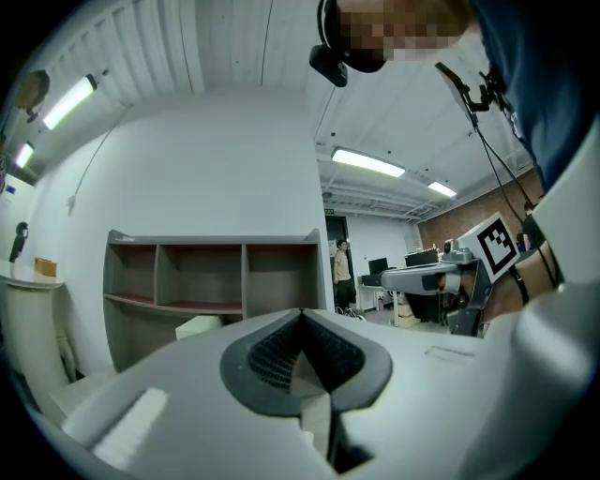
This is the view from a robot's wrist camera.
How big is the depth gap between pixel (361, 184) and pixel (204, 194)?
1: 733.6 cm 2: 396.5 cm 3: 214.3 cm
3
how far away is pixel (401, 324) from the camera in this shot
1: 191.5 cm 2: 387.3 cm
1
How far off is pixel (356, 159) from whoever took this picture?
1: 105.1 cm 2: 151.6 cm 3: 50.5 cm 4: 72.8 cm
2
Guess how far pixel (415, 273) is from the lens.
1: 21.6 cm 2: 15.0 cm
2
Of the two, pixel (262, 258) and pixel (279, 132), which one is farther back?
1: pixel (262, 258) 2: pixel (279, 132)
2
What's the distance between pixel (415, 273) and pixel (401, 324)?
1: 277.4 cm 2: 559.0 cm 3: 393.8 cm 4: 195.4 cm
1
